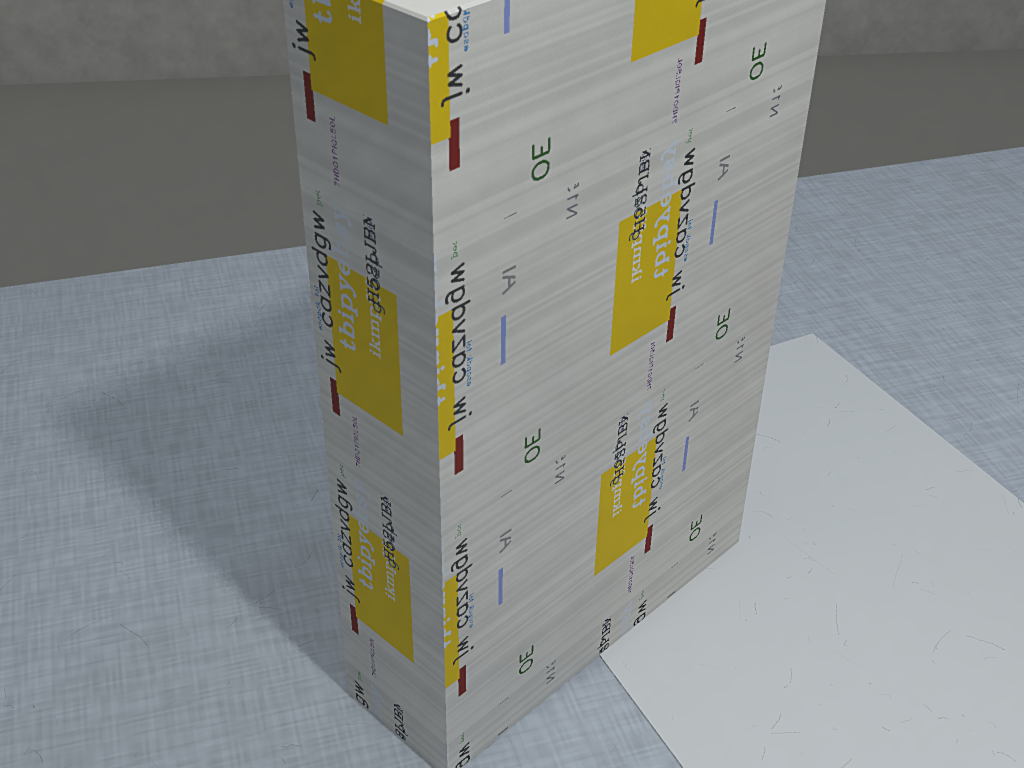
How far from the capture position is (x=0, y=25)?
305.0cm

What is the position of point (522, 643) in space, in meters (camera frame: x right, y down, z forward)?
(0.004, 0.098, 0.482)

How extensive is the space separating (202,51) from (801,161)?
1.48 meters

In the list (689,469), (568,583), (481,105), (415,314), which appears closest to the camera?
(481,105)

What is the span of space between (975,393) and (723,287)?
28.0 cm

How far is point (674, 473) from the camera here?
1.684 ft

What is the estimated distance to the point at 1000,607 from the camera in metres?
0.56

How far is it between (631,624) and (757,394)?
112mm

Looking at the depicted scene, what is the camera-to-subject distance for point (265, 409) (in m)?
0.67

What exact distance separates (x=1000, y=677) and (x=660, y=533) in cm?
15.4

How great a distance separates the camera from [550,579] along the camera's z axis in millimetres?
476

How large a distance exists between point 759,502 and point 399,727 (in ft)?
0.71

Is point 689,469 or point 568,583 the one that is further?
point 689,469

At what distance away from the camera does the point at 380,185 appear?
353mm

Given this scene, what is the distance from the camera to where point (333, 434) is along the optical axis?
1.422ft

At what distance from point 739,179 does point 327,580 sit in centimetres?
25.9

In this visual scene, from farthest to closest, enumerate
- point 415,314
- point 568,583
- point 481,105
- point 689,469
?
point 689,469, point 568,583, point 415,314, point 481,105

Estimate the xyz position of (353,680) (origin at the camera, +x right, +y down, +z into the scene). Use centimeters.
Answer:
(-6.3, 11.9, 50.9)

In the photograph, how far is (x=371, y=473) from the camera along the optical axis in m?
0.43

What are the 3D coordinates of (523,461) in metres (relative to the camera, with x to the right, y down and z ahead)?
(0.004, 0.026, 0.427)

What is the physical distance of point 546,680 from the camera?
0.51 metres

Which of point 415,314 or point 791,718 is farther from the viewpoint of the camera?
point 791,718

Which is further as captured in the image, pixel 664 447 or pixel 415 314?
pixel 664 447
